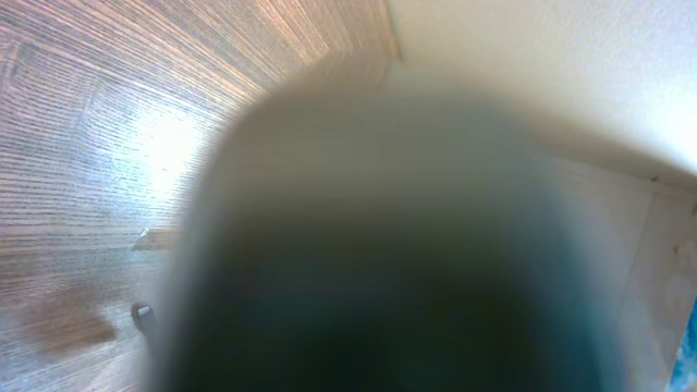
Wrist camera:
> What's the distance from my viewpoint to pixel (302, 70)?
379 mm
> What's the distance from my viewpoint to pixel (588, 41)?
474 mm
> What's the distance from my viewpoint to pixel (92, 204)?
211 mm
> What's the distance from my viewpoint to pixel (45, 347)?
213 mm
